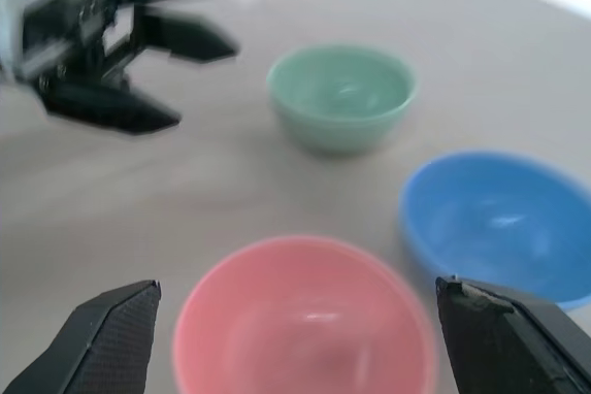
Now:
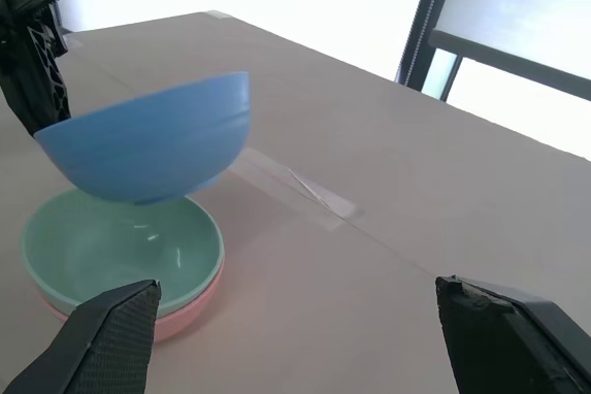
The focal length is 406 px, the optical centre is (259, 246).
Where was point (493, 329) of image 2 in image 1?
on the gripper
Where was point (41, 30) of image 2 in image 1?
moved
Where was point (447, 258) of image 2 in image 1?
out of view
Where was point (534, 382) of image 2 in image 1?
on the gripper
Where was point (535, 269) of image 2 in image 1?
out of view
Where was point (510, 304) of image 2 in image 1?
on the gripper
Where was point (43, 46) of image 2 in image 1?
moved
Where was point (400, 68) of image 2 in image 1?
out of view
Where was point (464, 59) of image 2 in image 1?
out of view
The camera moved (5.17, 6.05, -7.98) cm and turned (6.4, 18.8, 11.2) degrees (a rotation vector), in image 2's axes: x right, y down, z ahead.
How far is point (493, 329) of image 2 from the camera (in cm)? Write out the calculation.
Same point in image 1: it moves with the camera, so can't triangulate
Depth ≈ 7.5 cm
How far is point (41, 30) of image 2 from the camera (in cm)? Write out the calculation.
Same point in image 1: it moved, so can't triangulate
Depth ≈ 26.7 cm
